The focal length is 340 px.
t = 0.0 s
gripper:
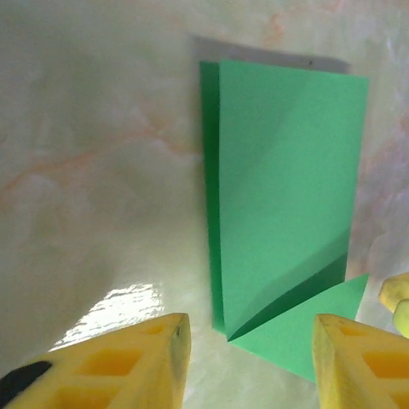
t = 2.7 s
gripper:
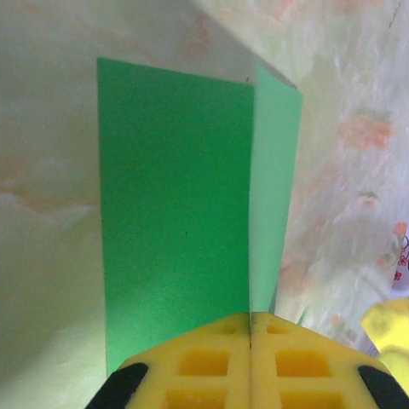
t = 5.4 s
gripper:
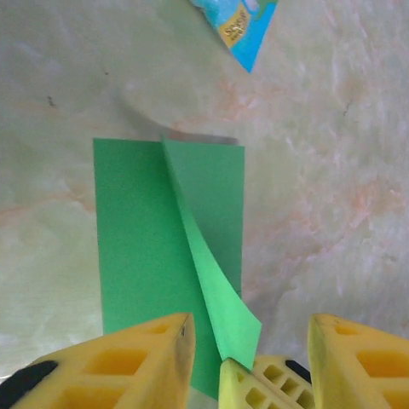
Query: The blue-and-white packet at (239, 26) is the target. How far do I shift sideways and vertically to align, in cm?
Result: 0.9 centimetres to the left, 6.9 centimetres up.
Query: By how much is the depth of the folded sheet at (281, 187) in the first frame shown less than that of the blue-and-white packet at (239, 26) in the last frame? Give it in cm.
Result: 5.6 centimetres.
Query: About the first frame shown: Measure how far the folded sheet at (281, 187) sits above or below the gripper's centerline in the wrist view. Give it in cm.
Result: 1.0 centimetres up.
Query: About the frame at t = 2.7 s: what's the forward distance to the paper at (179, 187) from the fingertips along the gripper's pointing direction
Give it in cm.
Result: 2.6 centimetres.
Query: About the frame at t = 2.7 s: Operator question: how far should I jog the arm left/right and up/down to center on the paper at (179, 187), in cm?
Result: 2.3 centimetres to the left, 2.5 centimetres up.
